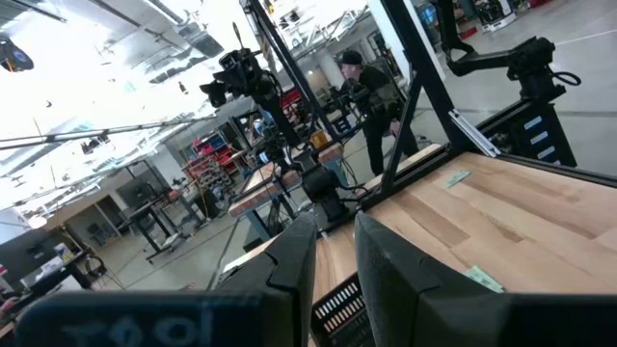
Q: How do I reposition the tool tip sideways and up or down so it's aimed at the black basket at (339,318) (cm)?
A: Right 3.2 centimetres / down 30.1 centimetres
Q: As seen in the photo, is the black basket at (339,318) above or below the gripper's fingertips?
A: Below
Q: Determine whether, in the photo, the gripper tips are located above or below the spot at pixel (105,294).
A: Above
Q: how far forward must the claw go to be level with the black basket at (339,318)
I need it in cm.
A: 26.6 centimetres
